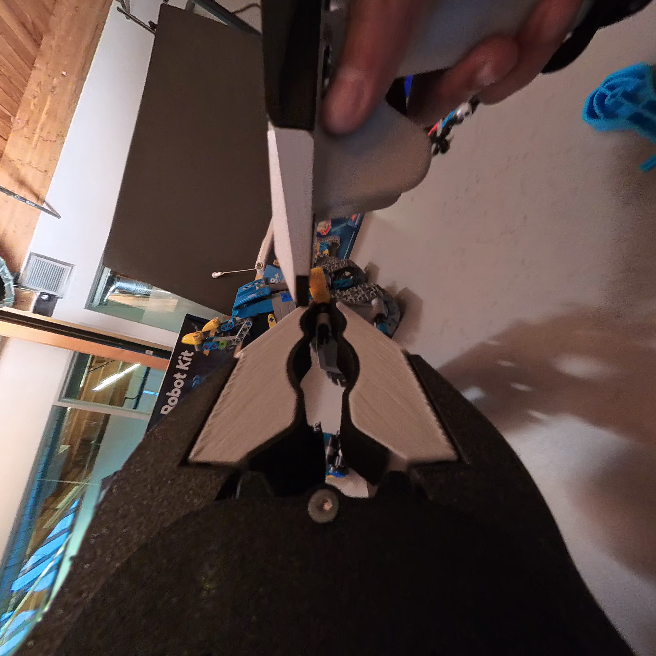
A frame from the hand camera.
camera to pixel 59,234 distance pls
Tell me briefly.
About 10.0 ft.
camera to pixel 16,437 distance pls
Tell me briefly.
About 9.5 ft.
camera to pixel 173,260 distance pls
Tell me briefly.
About 1.6 ft.
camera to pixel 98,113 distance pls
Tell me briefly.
About 10.1 ft.
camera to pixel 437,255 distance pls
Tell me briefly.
About 0.8 ft.
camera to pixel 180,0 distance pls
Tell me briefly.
About 10.5 ft.
